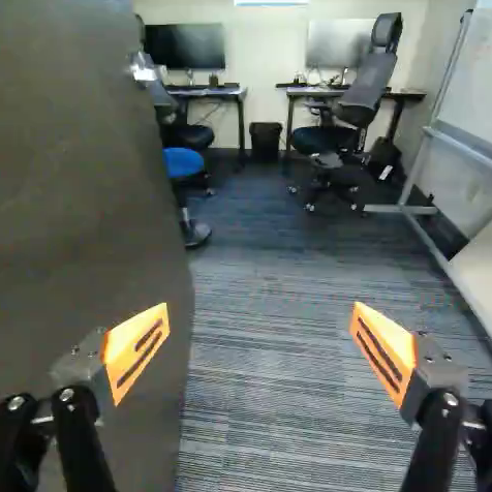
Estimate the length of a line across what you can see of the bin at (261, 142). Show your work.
Actual span ≈ 30.9 cm
Edges: (251, 142), (278, 142)
Apparent span = 278 − 251 = 27 px
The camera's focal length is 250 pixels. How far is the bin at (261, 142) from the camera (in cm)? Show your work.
Depth = focal length × actual span / apparent span = 250 × 30.9 / 27 = 286.1 cm
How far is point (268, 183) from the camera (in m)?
2.470
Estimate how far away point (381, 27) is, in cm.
153.8
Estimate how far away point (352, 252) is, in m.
1.604
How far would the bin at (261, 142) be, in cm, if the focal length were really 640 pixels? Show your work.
Depth = focal length × actual span / apparent span = 640 × 30.9 / 27 = 732.4 cm
